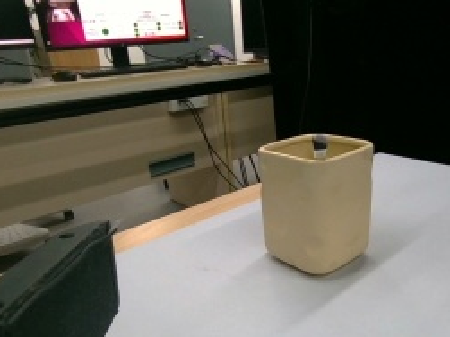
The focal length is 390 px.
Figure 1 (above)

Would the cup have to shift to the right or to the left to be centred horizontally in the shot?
left

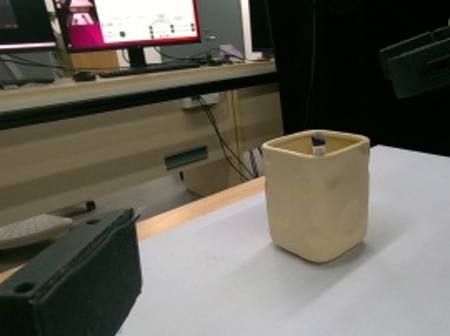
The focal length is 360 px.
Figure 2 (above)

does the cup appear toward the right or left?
right

